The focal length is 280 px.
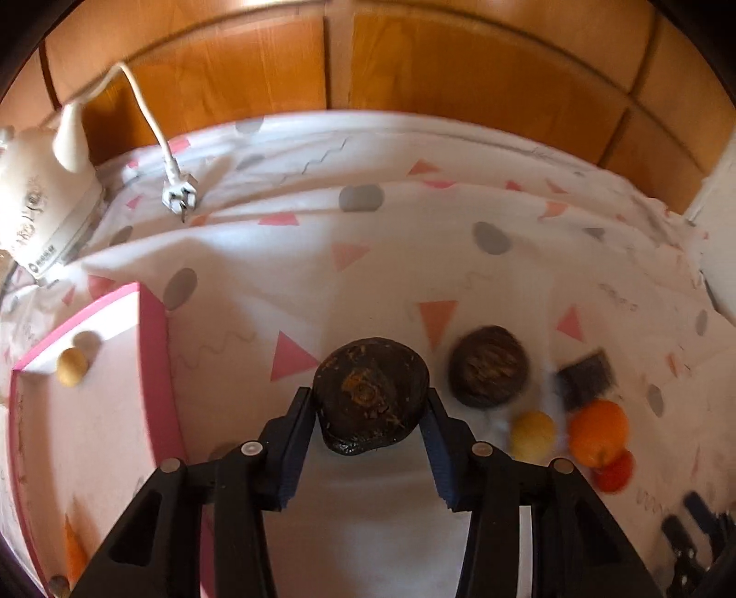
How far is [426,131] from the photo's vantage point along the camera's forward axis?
237 mm

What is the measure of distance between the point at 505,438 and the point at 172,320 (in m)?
0.200

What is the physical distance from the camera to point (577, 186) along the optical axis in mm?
242

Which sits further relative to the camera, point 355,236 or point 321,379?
point 355,236

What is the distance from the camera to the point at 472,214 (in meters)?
0.190

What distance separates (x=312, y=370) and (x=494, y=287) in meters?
0.124

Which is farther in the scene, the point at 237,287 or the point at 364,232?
the point at 364,232

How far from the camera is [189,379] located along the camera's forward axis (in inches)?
5.02

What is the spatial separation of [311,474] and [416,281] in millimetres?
121

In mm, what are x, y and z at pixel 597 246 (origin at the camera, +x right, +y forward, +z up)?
(222, 197, 71)

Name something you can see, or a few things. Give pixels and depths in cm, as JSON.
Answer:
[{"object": "pink tray", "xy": [157, 368], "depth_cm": 11.3}, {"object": "tablecloth", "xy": [414, 257], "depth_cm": 17.5}]

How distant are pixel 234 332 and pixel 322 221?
8.8 cm

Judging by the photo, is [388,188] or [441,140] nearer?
[388,188]

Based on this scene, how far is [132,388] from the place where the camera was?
11.8cm

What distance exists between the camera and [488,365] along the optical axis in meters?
0.123

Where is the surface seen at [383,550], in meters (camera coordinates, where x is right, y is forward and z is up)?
(0.008, 0.096, -0.104)

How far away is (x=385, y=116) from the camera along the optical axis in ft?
0.765

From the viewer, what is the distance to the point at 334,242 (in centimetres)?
17.4
